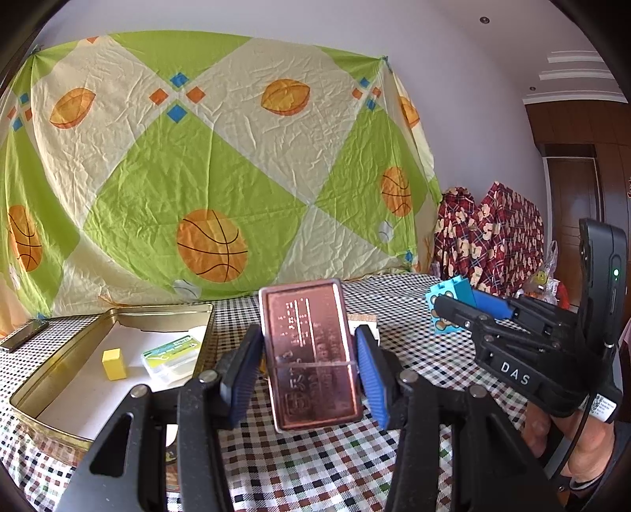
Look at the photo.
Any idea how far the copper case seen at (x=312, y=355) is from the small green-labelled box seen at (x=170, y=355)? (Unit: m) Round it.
0.20
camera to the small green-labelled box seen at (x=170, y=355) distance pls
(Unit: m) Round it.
0.23
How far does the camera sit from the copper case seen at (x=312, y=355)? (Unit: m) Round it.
0.11
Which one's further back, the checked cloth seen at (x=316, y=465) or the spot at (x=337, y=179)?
spot at (x=337, y=179)
